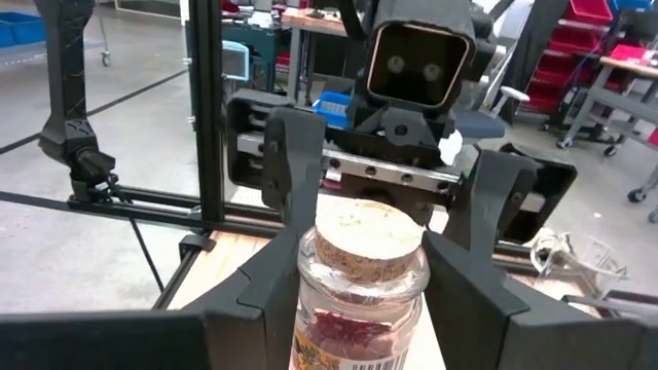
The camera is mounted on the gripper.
Side to side, the width of the cork is about 2.7 centimeters.
The depth of the tiny jar is 8.1 centimeters.
In camera coordinates, the cork has a depth of 8.6 centimeters.
